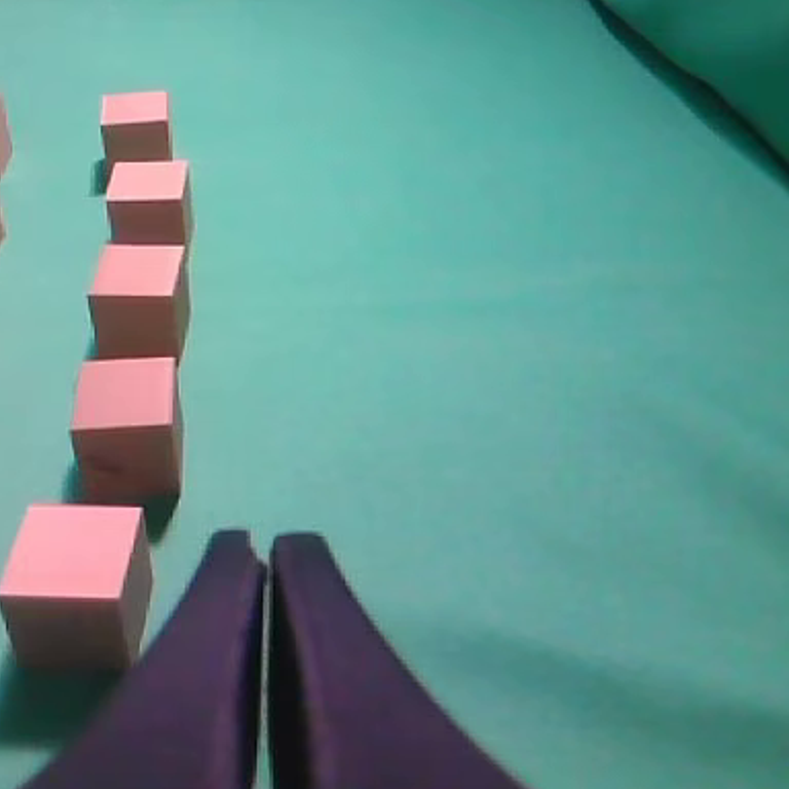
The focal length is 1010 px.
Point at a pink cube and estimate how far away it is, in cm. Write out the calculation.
Pixel: (79, 576)
Edges: (74, 504), (74, 668)
Span in pixels = 668 - 504 = 164 px
Actual span: about 4.0 cm
Distance = focal length * actual span / span in pixels = 1010 * 4.0 / 164 = 24.6 cm
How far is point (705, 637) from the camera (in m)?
0.256
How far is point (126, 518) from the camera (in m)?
0.256
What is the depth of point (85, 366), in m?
0.308
